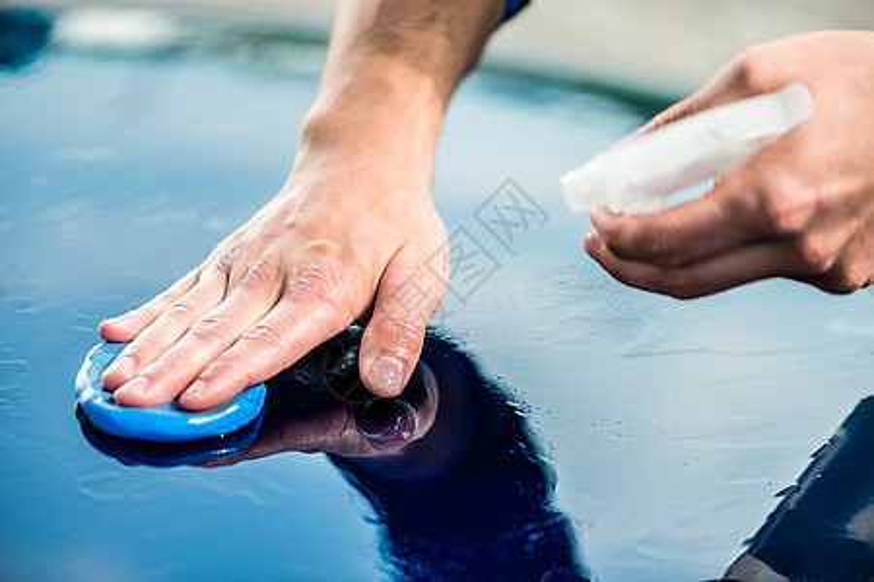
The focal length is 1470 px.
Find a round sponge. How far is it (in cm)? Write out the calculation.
Location: (158, 416)
Endpoints: (76, 392), (253, 420)
Size in pixels = √((253 - 76)² + (420 - 392)²) = 179 px
Actual size ≈ 8.5 cm
Distance from the camera = focal length · actual size / size in pixels = 1470 · 8.5 / 179 = 69.8 cm
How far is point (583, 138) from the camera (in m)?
1.027
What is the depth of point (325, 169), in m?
0.876
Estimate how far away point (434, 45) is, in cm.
96.6
